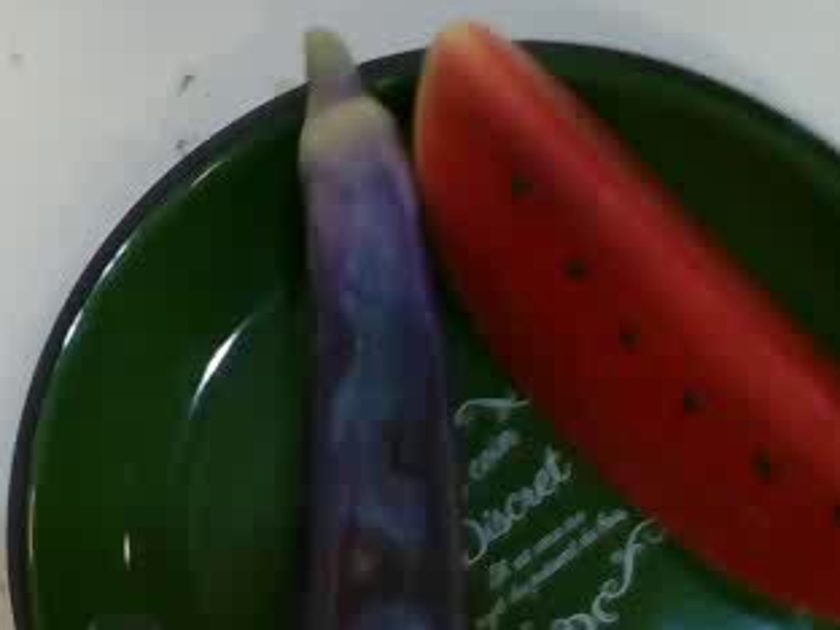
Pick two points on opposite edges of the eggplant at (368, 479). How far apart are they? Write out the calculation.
Real span ≈ 3.2 cm
Edges: (308, 479), (453, 479)
Apparent span = 453 − 308 = 145 px
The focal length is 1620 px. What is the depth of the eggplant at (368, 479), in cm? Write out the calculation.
Distance = focal length × real span / apparent span = 1620 × 3.2 / 145 = 35.8 cm
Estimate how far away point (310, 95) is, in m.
0.392
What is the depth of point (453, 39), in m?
0.348
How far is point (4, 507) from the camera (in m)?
0.415
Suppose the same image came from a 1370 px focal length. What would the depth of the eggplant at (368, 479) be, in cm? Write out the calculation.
Distance = focal length × real span / apparent span = 1370 × 3.2 / 145 = 30.2 cm
